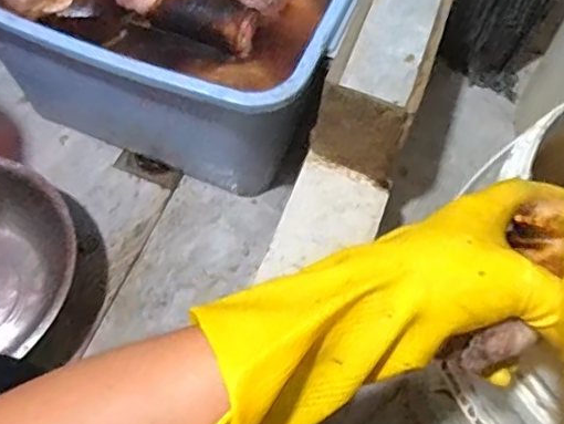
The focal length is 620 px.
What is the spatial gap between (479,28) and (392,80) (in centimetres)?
34.9

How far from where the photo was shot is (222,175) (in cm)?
92.5

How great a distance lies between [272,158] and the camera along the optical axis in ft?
2.999

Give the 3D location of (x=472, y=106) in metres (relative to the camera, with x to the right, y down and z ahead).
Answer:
(0.296, -0.166, 0.951)

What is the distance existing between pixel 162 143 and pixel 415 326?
71.3 cm

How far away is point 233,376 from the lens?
26.3cm

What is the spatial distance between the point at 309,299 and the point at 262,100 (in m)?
0.399

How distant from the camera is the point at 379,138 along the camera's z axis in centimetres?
65.4

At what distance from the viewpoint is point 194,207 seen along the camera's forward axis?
91.9cm

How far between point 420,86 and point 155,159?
18.86 inches

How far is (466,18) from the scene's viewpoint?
0.874 m

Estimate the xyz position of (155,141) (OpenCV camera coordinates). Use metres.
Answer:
(-0.195, -0.112, 0.943)

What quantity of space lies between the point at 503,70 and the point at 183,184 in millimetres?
533

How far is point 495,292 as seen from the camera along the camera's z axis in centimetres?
29.3

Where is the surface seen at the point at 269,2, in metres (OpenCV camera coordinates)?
(-0.016, -0.260, 0.742)

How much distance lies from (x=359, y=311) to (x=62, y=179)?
76.4 cm

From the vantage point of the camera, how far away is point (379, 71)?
2.053 ft

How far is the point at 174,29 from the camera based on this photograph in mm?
686
